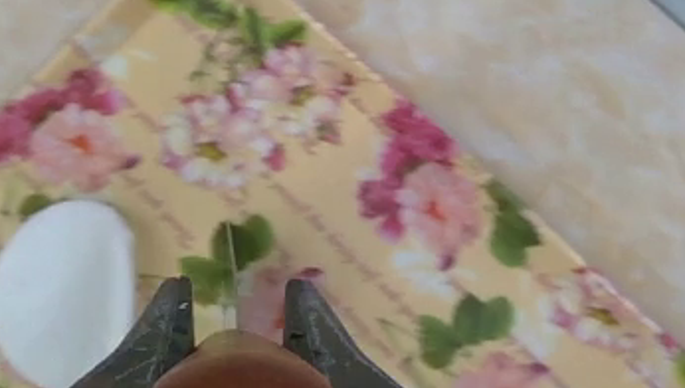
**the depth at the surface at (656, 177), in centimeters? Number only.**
32.5

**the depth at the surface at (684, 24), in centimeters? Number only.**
33.6

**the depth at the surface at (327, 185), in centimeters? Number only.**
30.3

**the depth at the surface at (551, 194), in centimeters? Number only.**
31.8

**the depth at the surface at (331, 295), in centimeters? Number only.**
29.8

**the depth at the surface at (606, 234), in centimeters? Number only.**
31.9

